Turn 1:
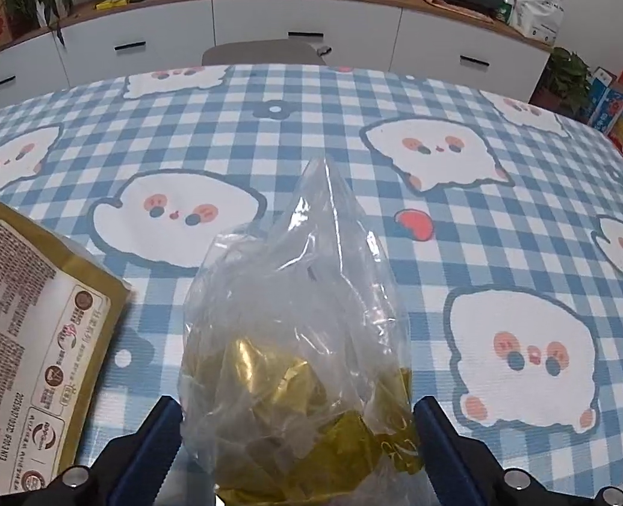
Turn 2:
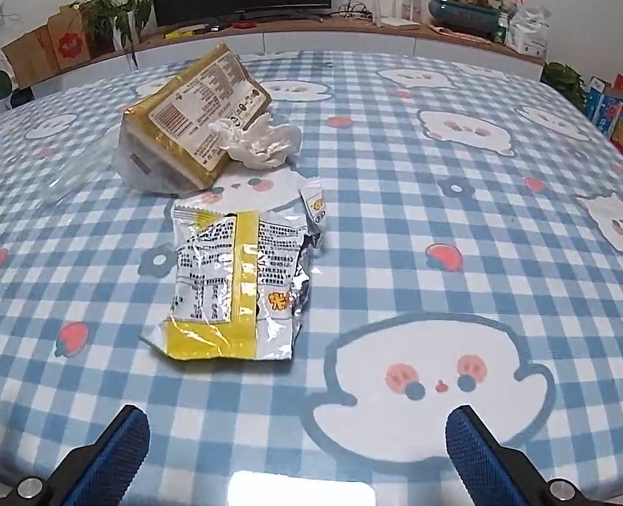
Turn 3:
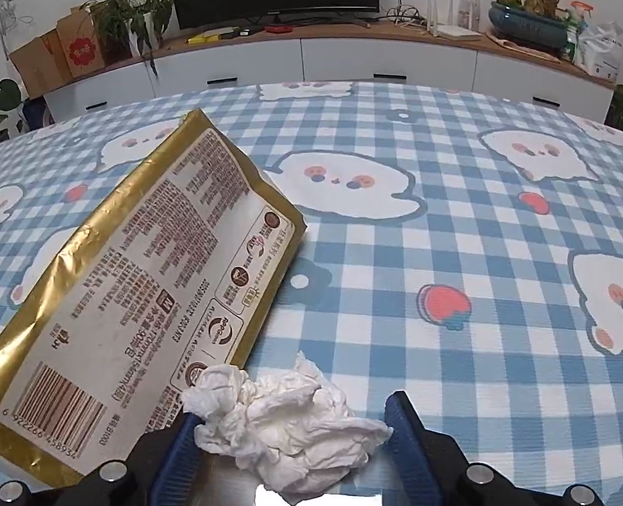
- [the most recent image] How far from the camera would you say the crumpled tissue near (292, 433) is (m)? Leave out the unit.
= 0.104
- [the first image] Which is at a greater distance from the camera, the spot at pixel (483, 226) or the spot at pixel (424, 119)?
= spot at pixel (424, 119)
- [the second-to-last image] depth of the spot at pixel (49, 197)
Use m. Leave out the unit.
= 0.282
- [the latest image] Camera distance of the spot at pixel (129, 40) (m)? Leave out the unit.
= 1.100
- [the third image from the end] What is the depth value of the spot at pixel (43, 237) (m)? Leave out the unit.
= 0.122
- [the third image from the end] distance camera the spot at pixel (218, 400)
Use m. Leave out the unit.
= 0.082
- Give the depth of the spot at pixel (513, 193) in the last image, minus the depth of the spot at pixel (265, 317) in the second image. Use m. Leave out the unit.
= 0.045
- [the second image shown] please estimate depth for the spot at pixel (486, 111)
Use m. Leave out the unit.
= 0.386
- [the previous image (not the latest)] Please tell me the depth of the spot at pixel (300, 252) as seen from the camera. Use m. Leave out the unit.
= 0.203
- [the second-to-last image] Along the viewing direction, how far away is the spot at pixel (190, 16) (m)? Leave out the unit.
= 1.281
